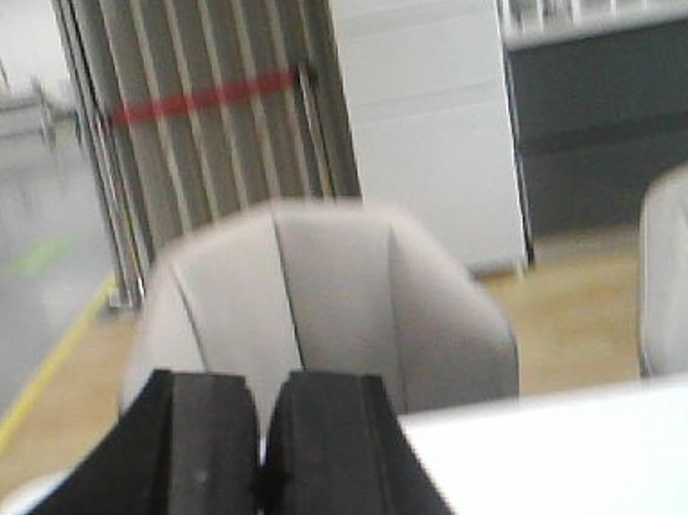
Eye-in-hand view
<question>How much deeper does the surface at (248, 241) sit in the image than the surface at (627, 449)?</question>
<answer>About 0.385 m</answer>
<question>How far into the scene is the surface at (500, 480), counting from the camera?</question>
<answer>About 0.786 m</answer>
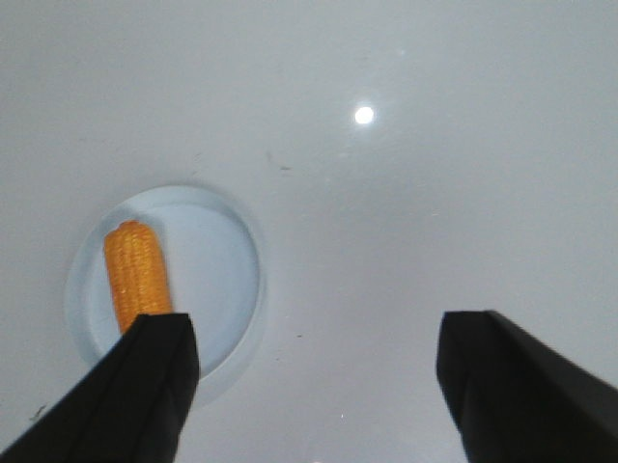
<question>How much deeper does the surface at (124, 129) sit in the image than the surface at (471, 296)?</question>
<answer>About 0.092 m</answer>
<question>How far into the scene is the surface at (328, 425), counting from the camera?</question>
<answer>About 0.390 m</answer>
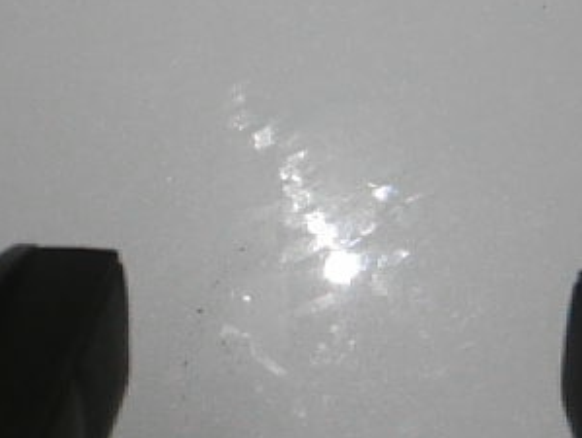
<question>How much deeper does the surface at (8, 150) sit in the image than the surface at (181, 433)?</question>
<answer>About 0.074 m</answer>
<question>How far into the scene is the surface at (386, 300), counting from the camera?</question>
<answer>About 0.364 m</answer>
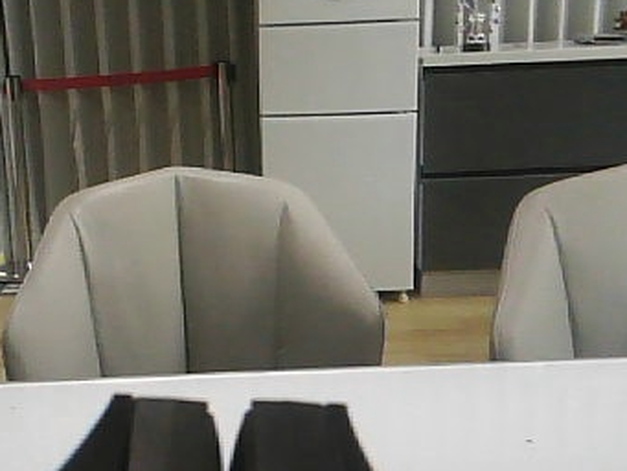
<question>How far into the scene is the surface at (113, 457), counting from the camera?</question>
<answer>About 0.100 m</answer>
